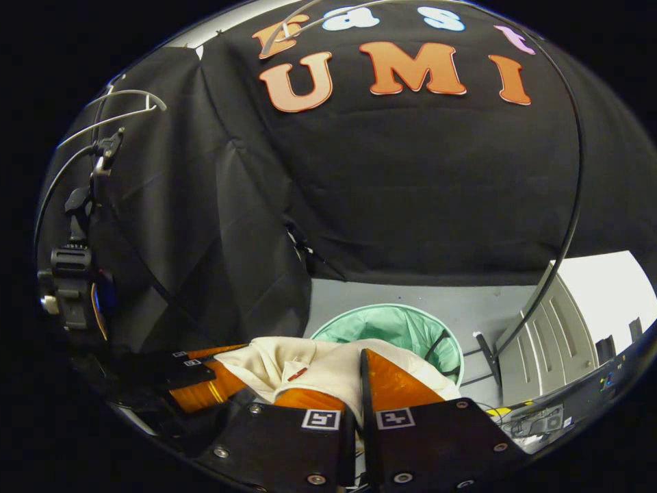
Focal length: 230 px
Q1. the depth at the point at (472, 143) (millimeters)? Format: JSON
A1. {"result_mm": 594}

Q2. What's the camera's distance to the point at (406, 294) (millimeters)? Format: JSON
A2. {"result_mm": 1082}

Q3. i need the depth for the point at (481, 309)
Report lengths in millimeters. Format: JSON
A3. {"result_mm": 835}

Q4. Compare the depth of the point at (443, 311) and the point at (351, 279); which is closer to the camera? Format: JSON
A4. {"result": "point at (443, 311)"}

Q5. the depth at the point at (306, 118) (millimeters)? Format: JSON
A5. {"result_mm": 749}

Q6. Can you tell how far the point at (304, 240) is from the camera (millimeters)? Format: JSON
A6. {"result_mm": 1114}

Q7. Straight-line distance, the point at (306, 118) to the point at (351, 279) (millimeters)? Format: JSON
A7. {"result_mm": 955}

